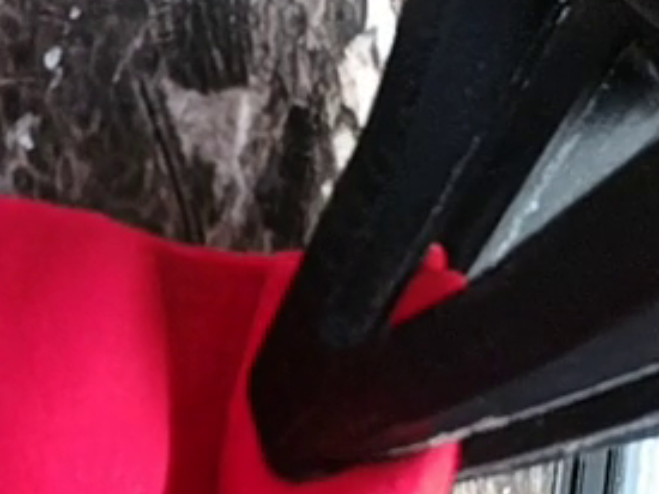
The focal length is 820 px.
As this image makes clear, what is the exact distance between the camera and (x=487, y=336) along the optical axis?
0.063 meters

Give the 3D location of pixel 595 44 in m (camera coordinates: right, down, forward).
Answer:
(0.028, -0.022, 0.083)

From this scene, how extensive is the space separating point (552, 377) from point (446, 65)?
3.1 centimetres

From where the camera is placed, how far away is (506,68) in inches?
3.04

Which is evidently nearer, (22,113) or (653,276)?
(653,276)

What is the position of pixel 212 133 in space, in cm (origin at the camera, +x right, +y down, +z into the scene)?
(-1.4, -1.4, 9.8)

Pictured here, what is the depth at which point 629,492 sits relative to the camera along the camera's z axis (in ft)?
0.757

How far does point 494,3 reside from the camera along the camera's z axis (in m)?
0.075

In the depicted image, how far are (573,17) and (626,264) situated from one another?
0.036 m

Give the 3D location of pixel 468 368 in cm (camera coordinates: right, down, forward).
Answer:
(1.1, 1.0, 6.5)

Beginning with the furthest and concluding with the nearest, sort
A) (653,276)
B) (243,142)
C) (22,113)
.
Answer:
(243,142)
(22,113)
(653,276)

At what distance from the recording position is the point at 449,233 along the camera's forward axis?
8.6 cm

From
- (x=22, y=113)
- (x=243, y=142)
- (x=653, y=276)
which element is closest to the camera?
(x=653, y=276)

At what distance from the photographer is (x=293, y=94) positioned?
4.37 inches

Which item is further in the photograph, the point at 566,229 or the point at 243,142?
the point at 243,142

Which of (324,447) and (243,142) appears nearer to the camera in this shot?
(324,447)

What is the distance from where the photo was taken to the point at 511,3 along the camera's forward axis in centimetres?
7.5

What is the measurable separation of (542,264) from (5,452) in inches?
1.90

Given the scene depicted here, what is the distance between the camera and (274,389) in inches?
3.22

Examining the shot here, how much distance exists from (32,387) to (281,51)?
0.194 feet

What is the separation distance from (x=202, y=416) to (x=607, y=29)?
0.196ft

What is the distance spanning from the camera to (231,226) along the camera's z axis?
0.100 metres
